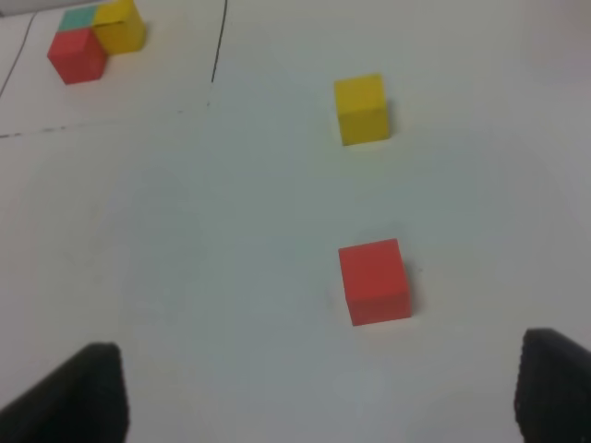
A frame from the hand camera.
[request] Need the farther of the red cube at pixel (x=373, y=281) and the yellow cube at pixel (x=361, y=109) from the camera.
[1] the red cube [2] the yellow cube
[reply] [2] the yellow cube
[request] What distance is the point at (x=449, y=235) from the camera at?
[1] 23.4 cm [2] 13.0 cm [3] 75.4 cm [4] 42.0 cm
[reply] [4] 42.0 cm
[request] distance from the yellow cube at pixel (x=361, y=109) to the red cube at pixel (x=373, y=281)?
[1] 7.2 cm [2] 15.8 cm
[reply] [2] 15.8 cm
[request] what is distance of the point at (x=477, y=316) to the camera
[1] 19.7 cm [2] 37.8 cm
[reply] [2] 37.8 cm
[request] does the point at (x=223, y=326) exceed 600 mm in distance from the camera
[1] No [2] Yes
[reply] [1] No
